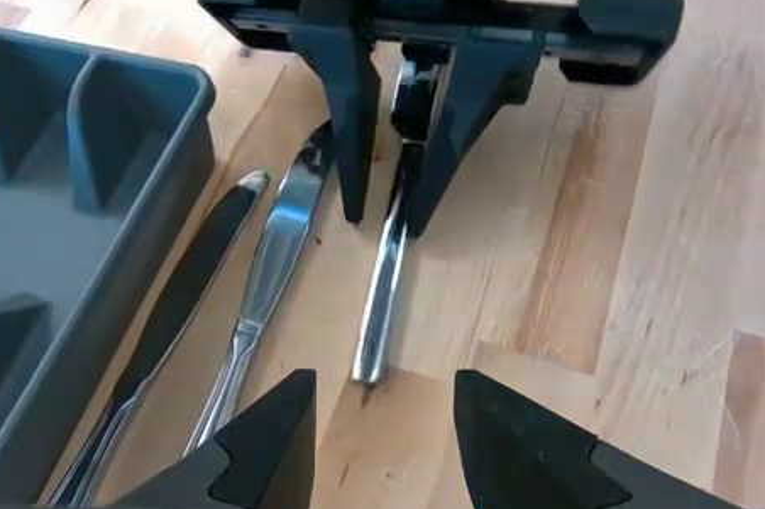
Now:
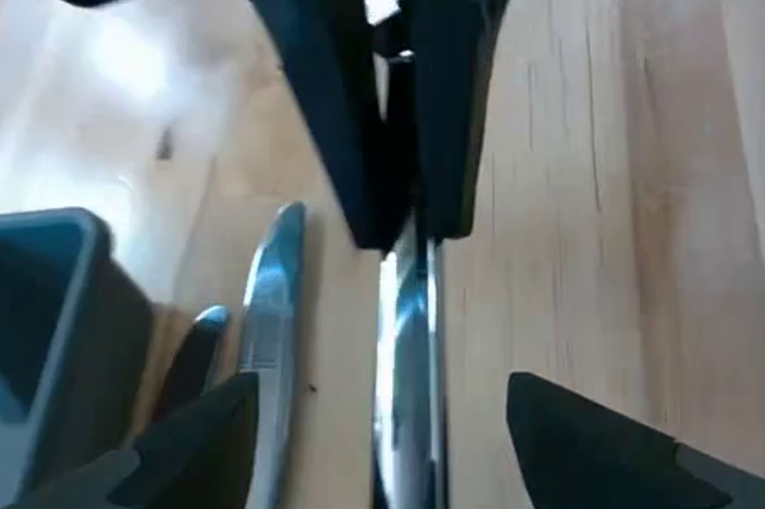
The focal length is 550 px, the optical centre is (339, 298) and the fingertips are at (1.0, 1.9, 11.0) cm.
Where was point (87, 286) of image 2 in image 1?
[189, 129]
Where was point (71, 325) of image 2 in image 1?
[171, 155]
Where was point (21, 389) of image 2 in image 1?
[101, 189]
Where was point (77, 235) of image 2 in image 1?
[194, 87]
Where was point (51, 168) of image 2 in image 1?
[150, 35]
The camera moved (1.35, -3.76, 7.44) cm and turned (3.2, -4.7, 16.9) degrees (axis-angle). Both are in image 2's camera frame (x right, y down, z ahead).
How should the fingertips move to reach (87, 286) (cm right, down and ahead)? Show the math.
In image 1: (189, 129)
Lens distortion: small
With the camera's turn undone = (189, 129) rotated by (-3.2, 4.7, -16.9) degrees = (201, 207)
Disparity in x = 201 - 87 = 114 px
Pixels from centre = 201 - 339 = -138 px
Depth = (focal length * move right - pixels from centre * move ahead) / disparity = (550 * 1.35 - (-138) * 7.44) / 114 = (742.5 - (-1026.72)) / 114 = 1769.22 / 114 = 15.5 cm
Right of the camera = (x - centre x) * depth / focal length = (87 - 339) * 15.5 / 550 = -7.1 cm
Down from the camera = (y - centre y) * depth / focal length = (286 - 298) * 15.5 / 550 = -0.3 cm
From the fingertips = (right, down, depth) - fingertips = (-7.1, -0.3, 15.5) - (1.0, 1.9, 11.0) = (-8.1, -2.2, 4.5) cm
If I closed now, would that point be between the fingertips? no
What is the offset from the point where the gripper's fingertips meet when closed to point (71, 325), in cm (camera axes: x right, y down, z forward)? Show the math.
In image 1: (171, 155)
Lens distortion: small
With the camera's turn undone = (171, 155) rotated by (-3.2, 4.7, -16.9) degrees = (192, 236)
Disparity in x = 192 - 71 = 121 px
Pixels from centre = 192 - 339 = -147 px
Depth = (focal length * move right - pixels from centre * move ahead) / disparity = (550 * 1.35 - (-147) * 7.44) / 121 = (742.5 - (-1093.68)) / 121 = 1836.18 / 121 = 15.2 cm
Right of the camera = (x - centre x) * depth / focal length = (71 - 339) * 15.2 / 550 = -7.4 cm
Down from the camera = (y - centre y) * depth / focal length = (325 - 298) * 15.2 / 550 = 0.7 cm
From the fingertips = (right, down, depth) - fingertips = (-7.4, 0.7, 15.2) - (1.0, 1.9, 11.0) = (-8.4, -1.2, 4.2) cm
If I closed now, would that point be between the fingertips? no
